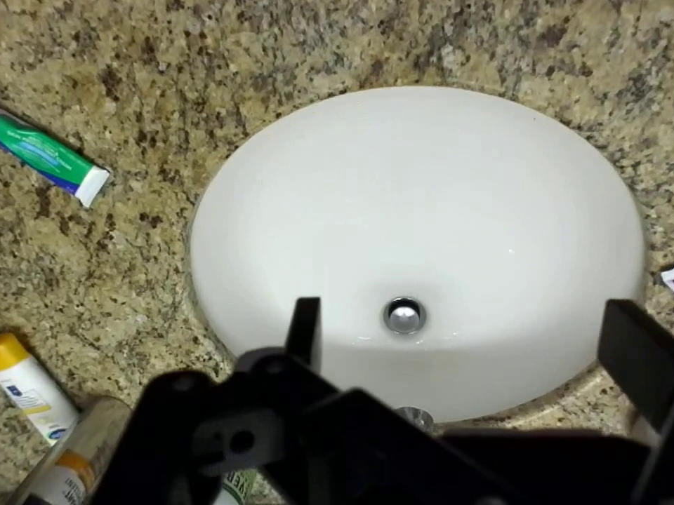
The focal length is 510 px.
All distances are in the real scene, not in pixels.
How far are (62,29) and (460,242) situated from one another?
1.197ft

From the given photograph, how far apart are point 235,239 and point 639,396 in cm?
38.7

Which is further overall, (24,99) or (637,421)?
(637,421)

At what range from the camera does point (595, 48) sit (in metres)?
0.372

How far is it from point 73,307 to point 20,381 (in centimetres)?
9.2

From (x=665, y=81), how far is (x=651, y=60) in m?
0.020

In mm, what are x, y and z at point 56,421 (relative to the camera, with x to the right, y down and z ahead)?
(-290, 175, 553)

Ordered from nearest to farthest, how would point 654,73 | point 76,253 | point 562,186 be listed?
point 654,73 < point 562,186 < point 76,253

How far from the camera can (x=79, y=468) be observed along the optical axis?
0.478 metres

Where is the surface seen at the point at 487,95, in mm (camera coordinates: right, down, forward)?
(118, -123, 397)

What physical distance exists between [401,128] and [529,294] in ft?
0.632

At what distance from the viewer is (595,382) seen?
0.480m

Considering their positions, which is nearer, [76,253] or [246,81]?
[246,81]

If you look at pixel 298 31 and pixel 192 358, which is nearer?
pixel 298 31

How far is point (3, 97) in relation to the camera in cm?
44.6

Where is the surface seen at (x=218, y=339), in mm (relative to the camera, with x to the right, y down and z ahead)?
(-117, 87, 520)

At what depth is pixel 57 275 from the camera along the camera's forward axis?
50.6 cm

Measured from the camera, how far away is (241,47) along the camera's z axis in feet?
1.329

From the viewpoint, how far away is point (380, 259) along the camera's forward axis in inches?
18.35

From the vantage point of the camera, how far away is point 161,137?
0.441 metres

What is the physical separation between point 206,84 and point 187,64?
20 millimetres

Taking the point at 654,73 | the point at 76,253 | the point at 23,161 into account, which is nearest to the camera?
the point at 654,73

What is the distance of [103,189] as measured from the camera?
1.527ft
